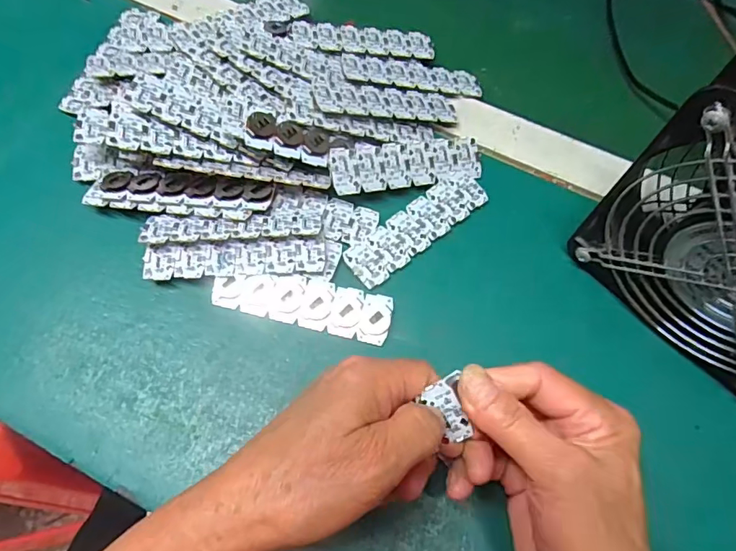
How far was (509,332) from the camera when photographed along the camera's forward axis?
1.024 feet

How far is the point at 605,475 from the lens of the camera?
0.195m

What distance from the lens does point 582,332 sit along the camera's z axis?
1.026 feet

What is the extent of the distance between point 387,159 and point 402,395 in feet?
0.557

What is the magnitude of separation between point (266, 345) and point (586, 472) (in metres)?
0.178

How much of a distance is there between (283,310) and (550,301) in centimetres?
16.8

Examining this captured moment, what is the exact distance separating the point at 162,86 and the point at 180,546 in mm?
261

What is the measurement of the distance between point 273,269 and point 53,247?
0.463ft

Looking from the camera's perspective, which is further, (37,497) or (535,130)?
(37,497)

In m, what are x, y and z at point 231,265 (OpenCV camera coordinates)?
(-0.082, -0.006, 0.300)

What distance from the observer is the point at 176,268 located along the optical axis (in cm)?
29.7

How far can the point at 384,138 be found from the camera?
1.105ft

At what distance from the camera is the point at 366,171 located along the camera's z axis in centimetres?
32.0

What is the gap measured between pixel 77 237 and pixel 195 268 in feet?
0.282

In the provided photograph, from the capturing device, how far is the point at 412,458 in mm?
192

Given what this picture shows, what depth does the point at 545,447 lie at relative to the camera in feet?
0.648

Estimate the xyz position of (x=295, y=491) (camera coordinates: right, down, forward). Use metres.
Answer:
(-0.026, 0.078, 0.180)

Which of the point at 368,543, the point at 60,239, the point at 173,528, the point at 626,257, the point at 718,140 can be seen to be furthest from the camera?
the point at 60,239

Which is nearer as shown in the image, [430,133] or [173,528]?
[173,528]

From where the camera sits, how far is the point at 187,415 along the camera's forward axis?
0.272 m

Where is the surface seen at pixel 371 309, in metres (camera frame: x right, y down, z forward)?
(0.002, 0.020, 0.296)

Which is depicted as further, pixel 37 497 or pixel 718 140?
pixel 37 497

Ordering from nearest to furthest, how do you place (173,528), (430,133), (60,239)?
(173,528)
(60,239)
(430,133)
